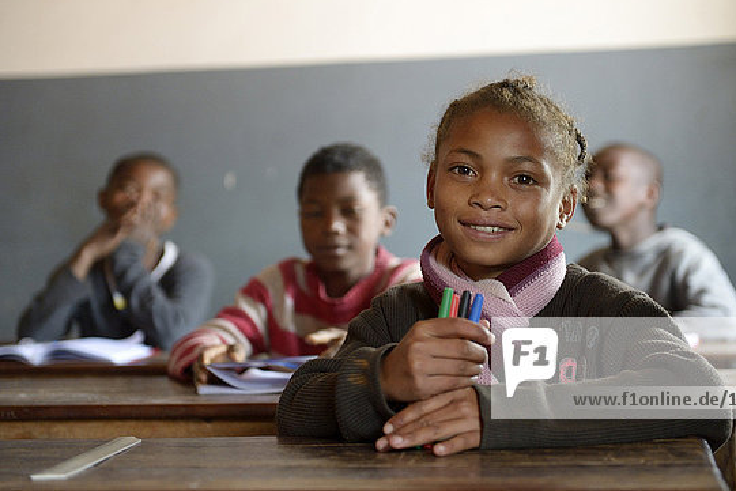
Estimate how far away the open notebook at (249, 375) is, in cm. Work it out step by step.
Edges: (206, 366), (317, 358)
Physical size ≈ 20.4 cm
Apparent size = √((317 − 206)² + (366 − 358)²) = 111 px
Focal length ≈ 890 px
Distance = focal length × physical size / apparent size = 890 × 20.4 / 111 = 163.6 cm
